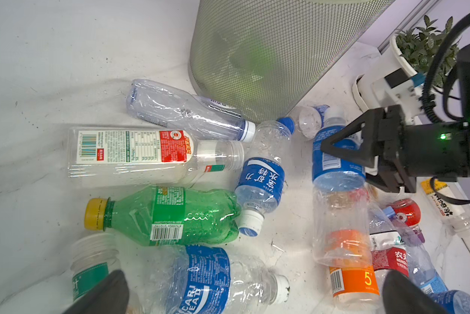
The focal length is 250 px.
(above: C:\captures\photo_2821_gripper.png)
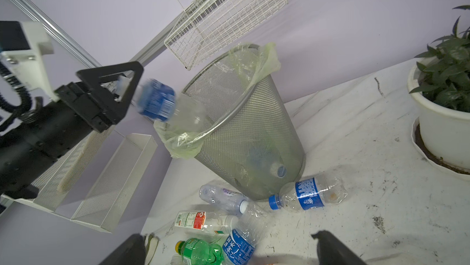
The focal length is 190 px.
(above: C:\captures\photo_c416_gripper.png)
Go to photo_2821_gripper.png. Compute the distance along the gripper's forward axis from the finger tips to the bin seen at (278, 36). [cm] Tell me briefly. Around 25.8 centimetres to go.
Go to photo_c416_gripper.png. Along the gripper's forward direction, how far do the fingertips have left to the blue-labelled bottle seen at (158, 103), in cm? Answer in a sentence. I'd say 23.6 centimetres.
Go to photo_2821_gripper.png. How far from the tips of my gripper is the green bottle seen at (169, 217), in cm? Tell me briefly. My estimate: 19.4 centimetres.
